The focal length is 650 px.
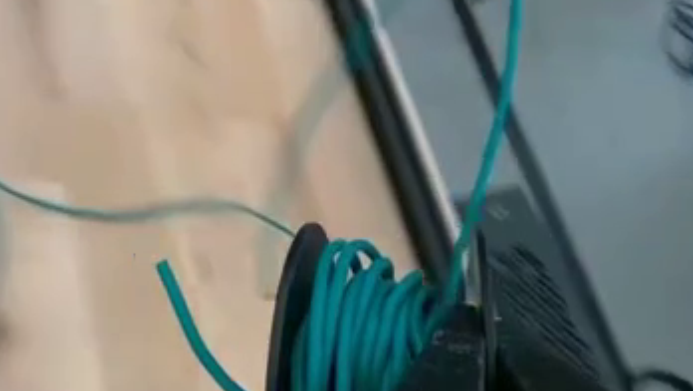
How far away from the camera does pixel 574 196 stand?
163.0 cm

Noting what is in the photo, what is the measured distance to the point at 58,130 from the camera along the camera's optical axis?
34.8 cm

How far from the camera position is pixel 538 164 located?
1628mm

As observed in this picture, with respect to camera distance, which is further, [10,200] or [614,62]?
[614,62]

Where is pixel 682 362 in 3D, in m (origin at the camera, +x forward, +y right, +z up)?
(1.493, 0.837, -0.415)

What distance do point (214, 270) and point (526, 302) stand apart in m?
0.400

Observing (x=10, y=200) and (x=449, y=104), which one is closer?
(x=10, y=200)

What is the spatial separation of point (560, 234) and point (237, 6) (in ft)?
4.186

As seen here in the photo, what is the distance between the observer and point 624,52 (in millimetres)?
2063

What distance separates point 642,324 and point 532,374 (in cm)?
162.2

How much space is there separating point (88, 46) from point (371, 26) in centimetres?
17.9

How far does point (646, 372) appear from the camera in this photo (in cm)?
143.1

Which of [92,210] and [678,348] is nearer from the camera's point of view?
[92,210]

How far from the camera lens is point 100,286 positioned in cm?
31.8

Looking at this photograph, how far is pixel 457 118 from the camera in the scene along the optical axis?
1.583m

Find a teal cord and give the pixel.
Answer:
[353,350]

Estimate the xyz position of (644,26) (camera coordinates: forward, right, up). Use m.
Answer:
(2.205, 1.059, 0.598)

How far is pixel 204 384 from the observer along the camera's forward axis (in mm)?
313
